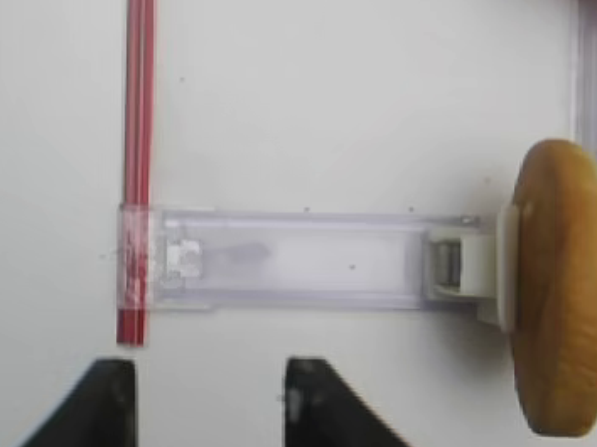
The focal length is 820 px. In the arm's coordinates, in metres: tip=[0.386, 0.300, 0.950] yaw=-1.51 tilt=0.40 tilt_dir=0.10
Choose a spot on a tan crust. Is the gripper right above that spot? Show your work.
Tan crust: at (562, 341)
Going straight down, the gripper lands at: (212, 317)
Error right in the picture ≈ 0.091 m
Error up in the picture ≈ 0.000 m
Picture right, in the arm's axes = (cos(yaw), sin(yaw)) = (cos(-1.51), sin(-1.51)) = (0.061, -0.998)
Picture up, in the arm's axes = (-sin(yaw), cos(yaw)) = (0.998, 0.061)
Move = error right · picture right + error up · picture up = 0.091 · (0.061, -0.998) + 0.000 · (0.998, 0.061) = (0.006, -0.091) m
New position = tip + move = (0.386, 0.300) + (0.006, -0.091) = (0.392, 0.209) m
Length of the move = √(0.006² + (-0.091)²) = 0.091 m
Lined up (within 0.02 m)? 0.091 ≥ 0.02, so no
